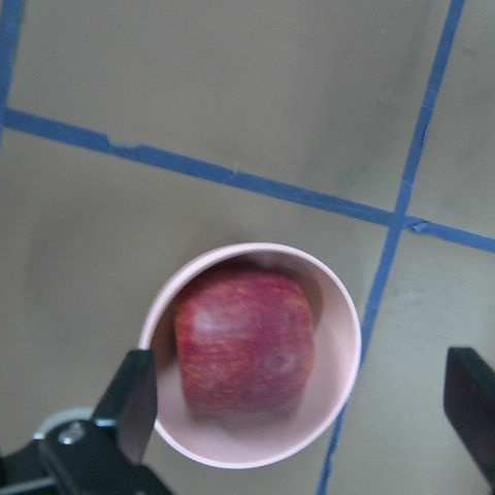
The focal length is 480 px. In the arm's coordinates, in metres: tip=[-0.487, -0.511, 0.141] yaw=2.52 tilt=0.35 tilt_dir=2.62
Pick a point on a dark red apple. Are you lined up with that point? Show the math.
Dark red apple: pixel (242, 324)
Going straight down, the gripper lands at: (237, 300)
Offset right in the picture ≈ 0.002 m
Offset up in the picture ≈ -0.011 m
Picture right, in the arm's axes = (cos(yaw), sin(yaw)) = (cos(2.52), sin(2.52)) = (-0.813, 0.582)
Picture up, in the arm's axes = (-sin(yaw), cos(yaw)) = (-0.582, -0.813)
Move = offset right × picture right + offset up × picture up = 0.002 × (-0.813, 0.582) + (-0.011) × (-0.582, -0.813) = (0.005, 0.010) m
Goal = tip + move = (-0.487, -0.511) + (0.005, 0.010) = (-0.482, -0.501) m
Length of the move = √(0.005² + 0.010²) = 0.011 m
Lined up (within 0.02 m)? 0.011 < 0.02, so yes
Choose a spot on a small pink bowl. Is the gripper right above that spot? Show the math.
Small pink bowl: pixel (254, 440)
Going straight down, the gripper lands at: (237, 300)
Offset right in the picture ≈ 0.013 m
Offset up in the picture ≈ -0.089 m
Picture right, in the arm's axes = (cos(yaw), sin(yaw)) = (cos(2.52), sin(2.52)) = (-0.813, 0.582)
Picture up, in the arm's axes = (-sin(yaw), cos(yaw)) = (-0.582, -0.813)
Move = offset right × picture right + offset up × picture up = 0.013 × (-0.813, 0.582) + (-0.089) × (-0.582, -0.813) = (0.041, 0.080) m
Goal = tip + move = (-0.487, -0.511) + (0.041, 0.080) = (-0.446, -0.431) m
Length of the move = √(0.041² + 0.080²) = 0.090 m
Lined up (within 0.02 m)? 0.090 ≥ 0.02, so no
